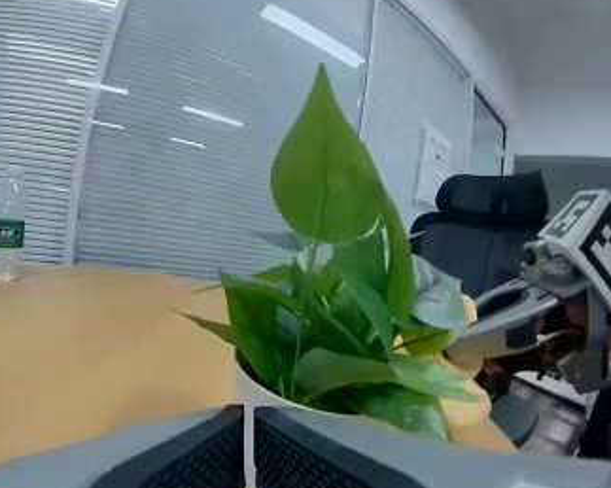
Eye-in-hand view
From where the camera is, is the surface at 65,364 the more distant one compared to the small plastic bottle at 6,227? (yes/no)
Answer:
no
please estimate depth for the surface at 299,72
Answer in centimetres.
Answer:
I'd estimate 114.0 cm.
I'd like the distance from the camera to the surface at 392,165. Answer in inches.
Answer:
Estimated at 60.6 in.
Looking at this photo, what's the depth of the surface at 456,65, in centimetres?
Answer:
The camera is 193.7 cm from the surface at 456,65.
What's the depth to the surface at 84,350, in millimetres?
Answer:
About 261 mm from the camera.
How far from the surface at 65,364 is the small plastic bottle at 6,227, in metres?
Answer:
approx 0.383 m
